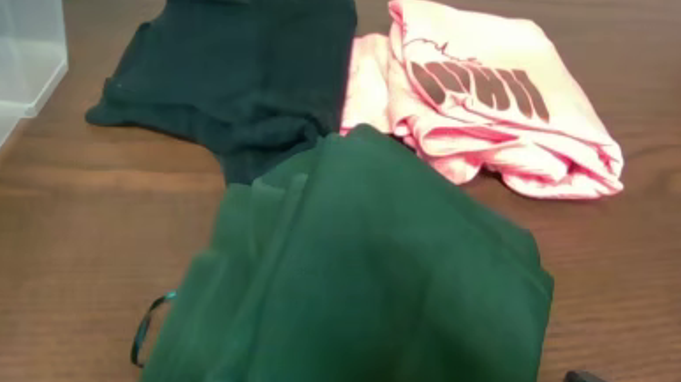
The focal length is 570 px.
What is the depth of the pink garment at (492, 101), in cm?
34.6
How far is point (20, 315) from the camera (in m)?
0.260
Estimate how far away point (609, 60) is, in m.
0.438
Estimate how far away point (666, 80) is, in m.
0.420
